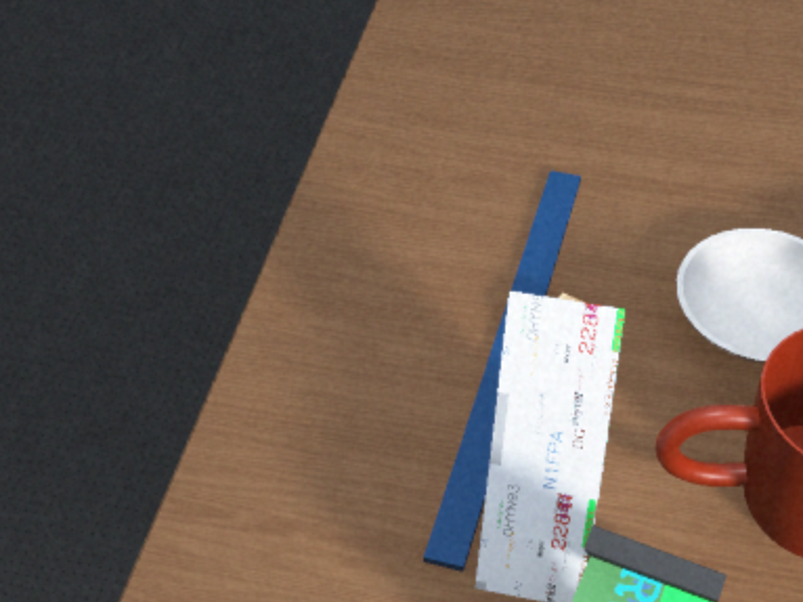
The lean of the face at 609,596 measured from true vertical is 90 deg.
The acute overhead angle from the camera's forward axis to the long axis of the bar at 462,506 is 20 deg.
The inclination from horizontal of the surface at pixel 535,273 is 0 deg.
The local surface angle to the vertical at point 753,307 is 90 deg.
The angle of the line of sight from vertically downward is 41 deg.
